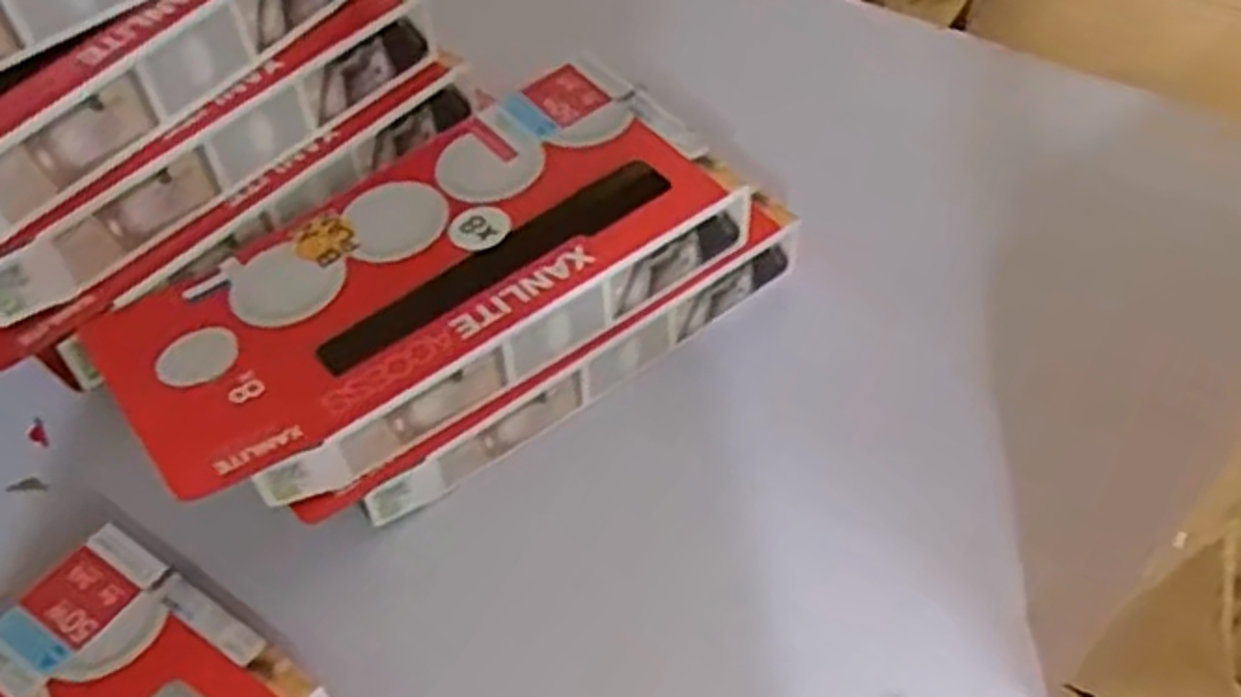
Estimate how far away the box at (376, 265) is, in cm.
70.0
